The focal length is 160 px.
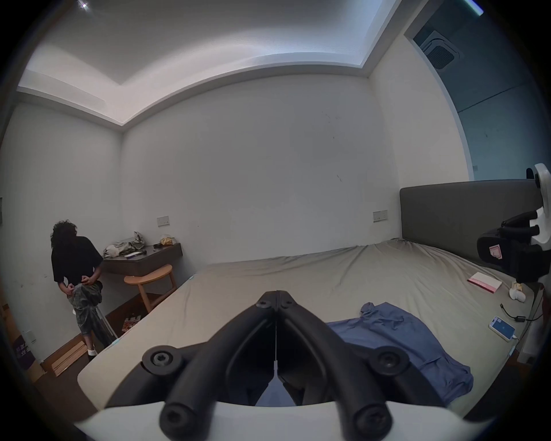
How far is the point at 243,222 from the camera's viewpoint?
143.6 cm

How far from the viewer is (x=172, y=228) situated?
1.480 m

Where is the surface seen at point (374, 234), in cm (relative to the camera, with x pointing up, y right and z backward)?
(-13.4, 95.3, -139.0)

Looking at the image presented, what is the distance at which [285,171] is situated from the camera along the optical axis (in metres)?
1.377

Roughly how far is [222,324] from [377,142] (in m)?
1.895

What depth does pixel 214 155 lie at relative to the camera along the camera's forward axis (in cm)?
138.9

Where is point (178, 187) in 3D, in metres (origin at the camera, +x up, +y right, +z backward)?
(0.344, -0.978, -1.434)

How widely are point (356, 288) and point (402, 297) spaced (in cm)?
25.5

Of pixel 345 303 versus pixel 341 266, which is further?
pixel 341 266

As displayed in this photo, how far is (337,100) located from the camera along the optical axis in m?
1.275

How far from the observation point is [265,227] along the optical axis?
1.432 meters

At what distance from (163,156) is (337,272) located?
197.9cm

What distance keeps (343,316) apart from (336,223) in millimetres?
953

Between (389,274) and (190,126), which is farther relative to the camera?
(190,126)

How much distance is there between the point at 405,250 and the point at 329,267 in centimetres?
68.2

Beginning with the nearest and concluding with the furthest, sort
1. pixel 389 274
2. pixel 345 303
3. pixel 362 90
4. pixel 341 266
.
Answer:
1. pixel 345 303
2. pixel 389 274
3. pixel 341 266
4. pixel 362 90

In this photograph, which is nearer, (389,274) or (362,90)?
(389,274)

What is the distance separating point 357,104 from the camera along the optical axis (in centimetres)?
126.4

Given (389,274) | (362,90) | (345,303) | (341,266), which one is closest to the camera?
(345,303)

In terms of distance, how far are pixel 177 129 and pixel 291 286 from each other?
73.03 inches

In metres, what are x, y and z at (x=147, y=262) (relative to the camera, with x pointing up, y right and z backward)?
(-0.327, -1.010, -1.004)

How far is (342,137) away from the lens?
1317 mm

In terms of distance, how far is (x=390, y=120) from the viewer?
1184 mm
